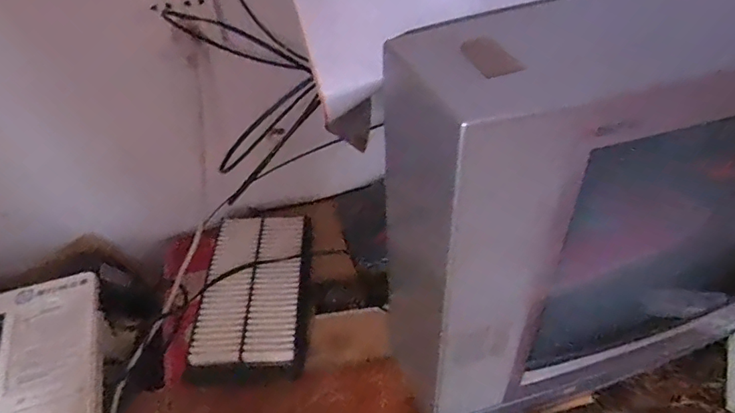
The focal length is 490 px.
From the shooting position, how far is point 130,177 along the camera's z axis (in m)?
0.770

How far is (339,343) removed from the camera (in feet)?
2.301

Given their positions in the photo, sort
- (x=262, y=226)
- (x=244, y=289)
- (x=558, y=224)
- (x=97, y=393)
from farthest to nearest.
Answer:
1. (x=262, y=226)
2. (x=244, y=289)
3. (x=558, y=224)
4. (x=97, y=393)

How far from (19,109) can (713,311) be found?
0.957 meters

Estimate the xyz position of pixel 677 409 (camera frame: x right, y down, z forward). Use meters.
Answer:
(0.383, 0.251, 0.610)

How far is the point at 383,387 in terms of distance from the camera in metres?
0.658

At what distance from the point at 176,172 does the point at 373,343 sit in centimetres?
40.3

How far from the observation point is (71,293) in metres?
0.659

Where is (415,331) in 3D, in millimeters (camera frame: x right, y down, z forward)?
(67, 175, 690)

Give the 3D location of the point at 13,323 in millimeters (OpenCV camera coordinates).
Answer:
(-453, 150, 627)

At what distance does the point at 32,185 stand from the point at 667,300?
93.5 centimetres

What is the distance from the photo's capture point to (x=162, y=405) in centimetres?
61.1

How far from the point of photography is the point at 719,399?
0.608 metres

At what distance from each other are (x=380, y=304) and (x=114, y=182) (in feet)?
1.514

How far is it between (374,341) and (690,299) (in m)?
0.424

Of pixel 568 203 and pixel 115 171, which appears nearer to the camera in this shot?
pixel 568 203

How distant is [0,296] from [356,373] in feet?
1.602

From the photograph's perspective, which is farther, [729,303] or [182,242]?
[182,242]

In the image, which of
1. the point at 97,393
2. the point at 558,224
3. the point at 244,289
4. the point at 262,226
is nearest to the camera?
the point at 97,393

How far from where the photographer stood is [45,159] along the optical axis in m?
0.719

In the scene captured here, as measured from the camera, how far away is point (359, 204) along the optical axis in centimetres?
82.8

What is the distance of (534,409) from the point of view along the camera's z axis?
64.4 cm
